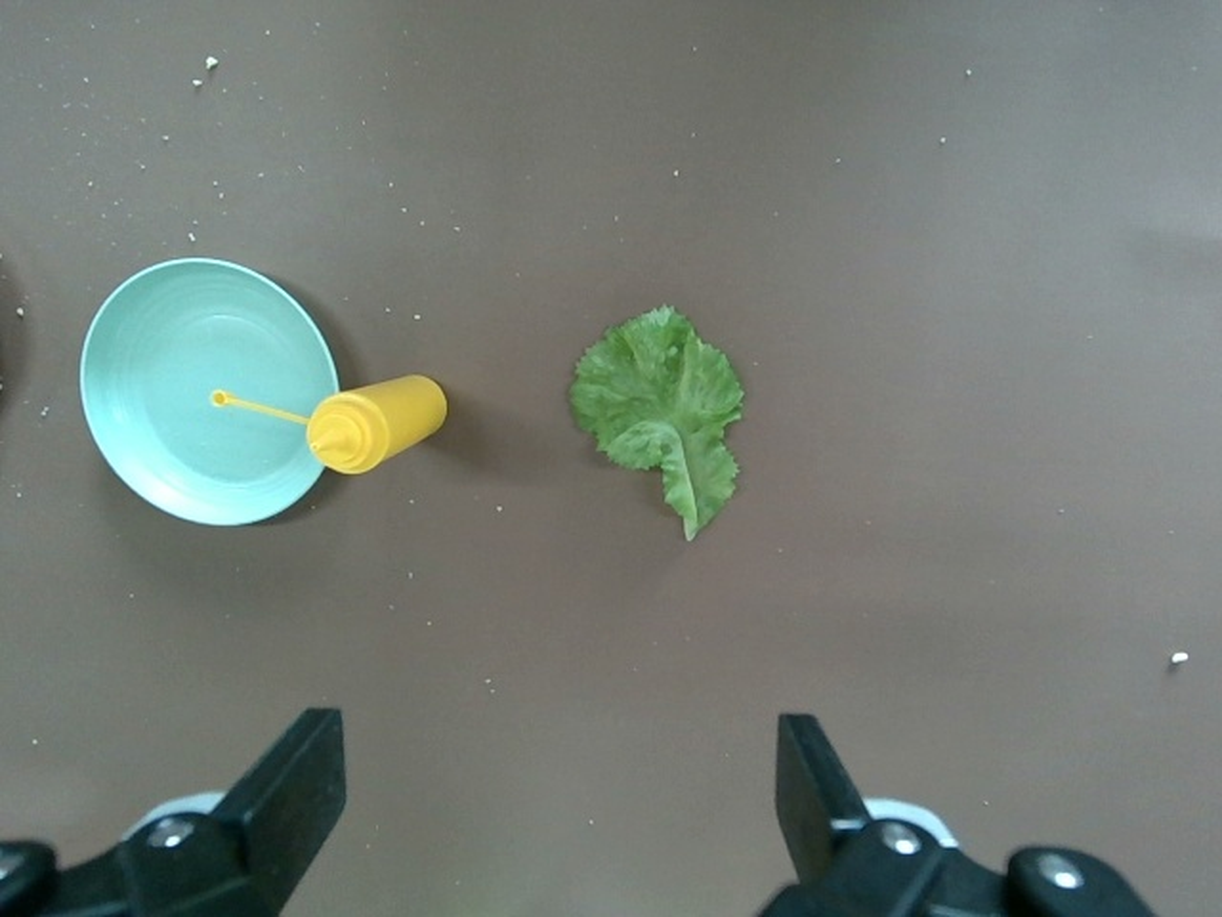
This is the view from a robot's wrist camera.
Moving the lettuce leaf only sideways to close the gap with the yellow squeeze bottle at (x=367, y=425), does it go right or left?
Left.
If I poke the right side of the yellow squeeze bottle at (x=367, y=425), as seen in the image, does it move closer to the lettuce leaf?
No.
If the blue plate at (x=188, y=329) were pushed a little toward the right edge of the frame, would it get farther from the centre?
No.
If the robot shifts sideways to the camera's right, does it go toward or away from the blue plate at (x=188, y=329)?
Away from.
